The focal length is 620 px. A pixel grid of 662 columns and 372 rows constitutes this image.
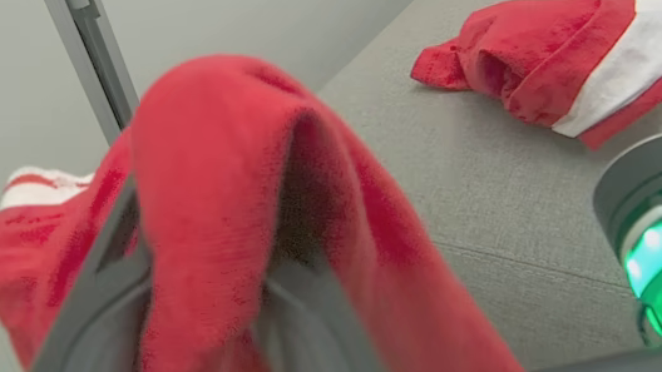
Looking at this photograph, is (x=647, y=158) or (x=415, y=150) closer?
(x=647, y=158)

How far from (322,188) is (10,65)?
657 mm

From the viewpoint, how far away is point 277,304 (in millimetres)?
75

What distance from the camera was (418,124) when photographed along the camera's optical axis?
0.555m

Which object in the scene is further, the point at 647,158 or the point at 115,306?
the point at 647,158

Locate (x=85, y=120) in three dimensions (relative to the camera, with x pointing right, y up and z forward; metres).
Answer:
(-0.304, 0.080, 0.727)

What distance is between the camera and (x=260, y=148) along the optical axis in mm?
78

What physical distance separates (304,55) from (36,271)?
103.7 centimetres

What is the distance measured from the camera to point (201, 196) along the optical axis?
0.079 meters

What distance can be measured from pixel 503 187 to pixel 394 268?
380 mm

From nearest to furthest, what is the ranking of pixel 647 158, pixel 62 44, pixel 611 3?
1. pixel 647 158
2. pixel 611 3
3. pixel 62 44

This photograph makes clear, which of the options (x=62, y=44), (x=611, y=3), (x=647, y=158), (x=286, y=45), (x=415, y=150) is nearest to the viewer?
(x=647, y=158)

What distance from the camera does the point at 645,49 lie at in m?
0.436

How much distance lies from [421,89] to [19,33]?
17.20 inches

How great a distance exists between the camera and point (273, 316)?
0.075 m

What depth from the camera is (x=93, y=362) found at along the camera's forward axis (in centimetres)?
6.7

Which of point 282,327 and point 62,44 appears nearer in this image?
point 282,327

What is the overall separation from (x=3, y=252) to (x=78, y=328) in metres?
0.053

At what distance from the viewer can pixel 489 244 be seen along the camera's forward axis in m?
0.452

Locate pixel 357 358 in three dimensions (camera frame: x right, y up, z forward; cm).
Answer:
(0.3, -1.8, 6.9)

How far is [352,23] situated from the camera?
1.239 m

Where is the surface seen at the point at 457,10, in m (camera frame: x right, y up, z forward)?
(0.145, 0.205, 0.733)

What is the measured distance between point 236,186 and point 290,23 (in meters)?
1.025
